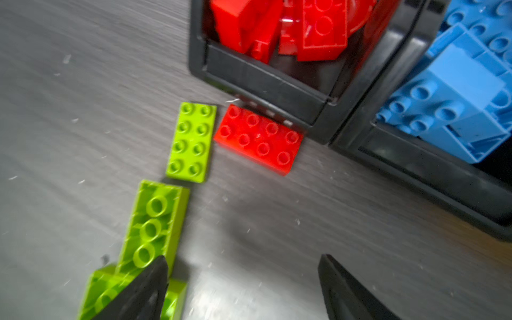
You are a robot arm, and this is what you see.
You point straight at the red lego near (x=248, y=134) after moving 0 cm to the right and 4 cm up.
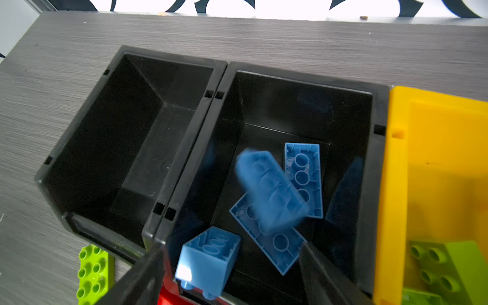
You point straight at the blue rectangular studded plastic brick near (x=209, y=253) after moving 2 cm to the left and 2 cm down.
